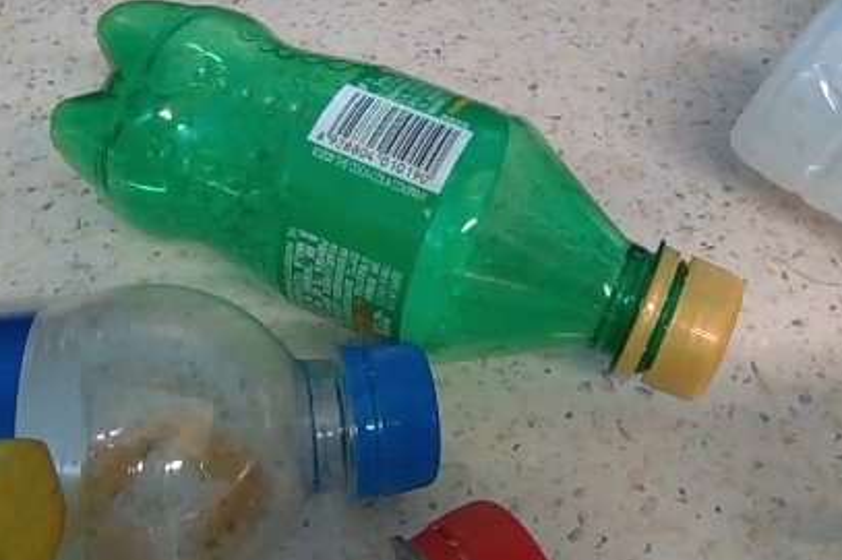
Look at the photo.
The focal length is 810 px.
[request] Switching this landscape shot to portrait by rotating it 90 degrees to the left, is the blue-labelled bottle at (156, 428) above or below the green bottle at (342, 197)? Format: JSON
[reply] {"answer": "below"}
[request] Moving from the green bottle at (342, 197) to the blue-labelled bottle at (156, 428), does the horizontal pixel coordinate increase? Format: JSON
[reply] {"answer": "no"}
